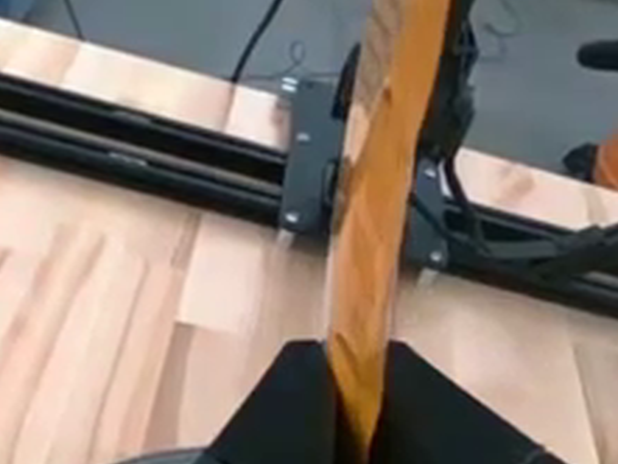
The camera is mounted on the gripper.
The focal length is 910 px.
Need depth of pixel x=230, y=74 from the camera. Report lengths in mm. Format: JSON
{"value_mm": 2488}
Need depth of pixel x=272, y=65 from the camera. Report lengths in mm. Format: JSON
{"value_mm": 2603}
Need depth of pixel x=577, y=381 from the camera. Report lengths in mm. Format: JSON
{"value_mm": 625}
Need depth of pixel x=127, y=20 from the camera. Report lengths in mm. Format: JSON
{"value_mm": 2546}
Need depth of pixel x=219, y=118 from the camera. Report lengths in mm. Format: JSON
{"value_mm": 738}
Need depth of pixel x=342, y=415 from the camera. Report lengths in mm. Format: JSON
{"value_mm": 94}
